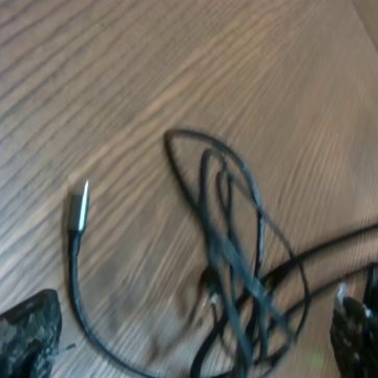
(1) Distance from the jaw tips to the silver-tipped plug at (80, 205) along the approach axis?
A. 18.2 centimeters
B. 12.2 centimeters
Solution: B.
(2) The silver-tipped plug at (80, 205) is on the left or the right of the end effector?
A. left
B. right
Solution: A.
